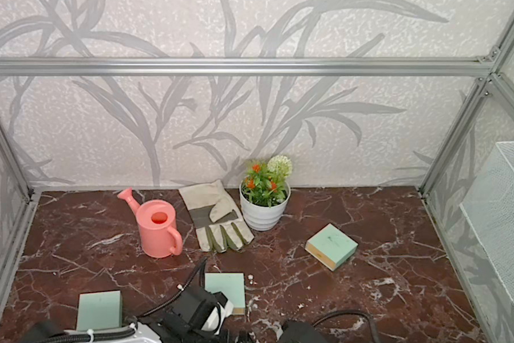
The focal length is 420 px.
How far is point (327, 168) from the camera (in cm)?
123.5
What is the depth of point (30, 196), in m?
1.254
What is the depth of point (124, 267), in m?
1.064
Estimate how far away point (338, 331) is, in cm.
95.3
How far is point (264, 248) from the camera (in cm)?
110.3
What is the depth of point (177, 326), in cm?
71.6
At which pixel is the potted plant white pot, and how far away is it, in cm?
(265, 190), 102.3 cm
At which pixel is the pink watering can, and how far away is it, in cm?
(159, 237), 102.3 cm
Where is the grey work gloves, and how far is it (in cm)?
(220, 227), 112.9 cm
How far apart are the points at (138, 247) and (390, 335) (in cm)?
64.3
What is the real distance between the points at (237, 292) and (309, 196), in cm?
41.2
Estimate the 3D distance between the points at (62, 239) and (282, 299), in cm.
59.4
